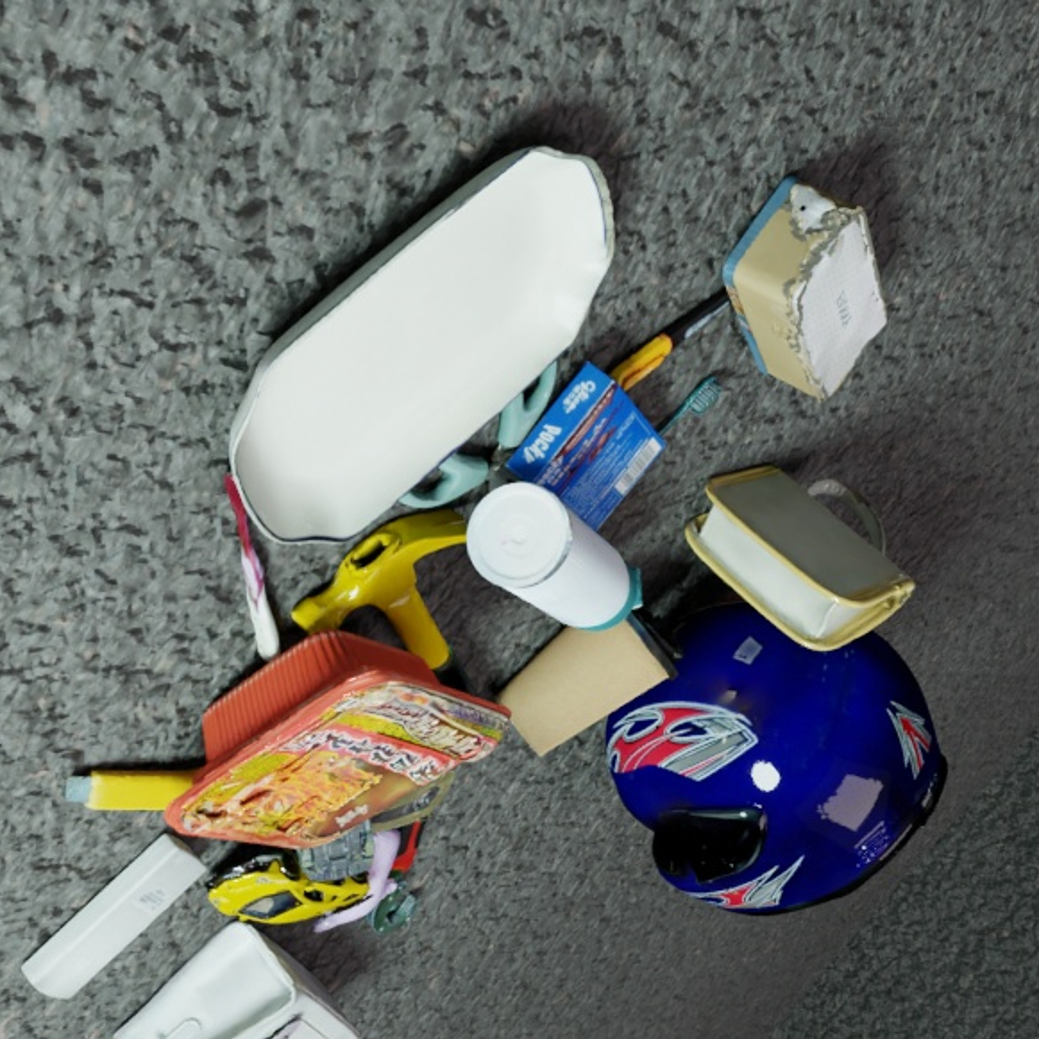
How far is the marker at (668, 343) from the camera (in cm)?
110.1
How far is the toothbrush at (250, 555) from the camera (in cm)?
95.6
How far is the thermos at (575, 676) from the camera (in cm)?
128.8
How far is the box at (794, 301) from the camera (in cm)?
113.4
